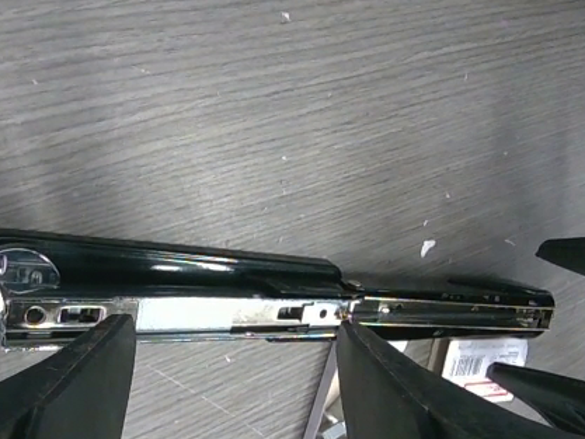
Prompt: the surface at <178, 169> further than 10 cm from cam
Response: yes

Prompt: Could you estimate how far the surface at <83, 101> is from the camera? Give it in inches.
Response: 7.0 in

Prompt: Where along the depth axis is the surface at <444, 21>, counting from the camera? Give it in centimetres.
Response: 25.9 cm

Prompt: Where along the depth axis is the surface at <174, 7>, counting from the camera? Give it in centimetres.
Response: 19.0 cm

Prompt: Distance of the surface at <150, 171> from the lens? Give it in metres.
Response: 0.194 m

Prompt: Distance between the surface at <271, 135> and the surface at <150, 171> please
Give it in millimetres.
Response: 51 mm

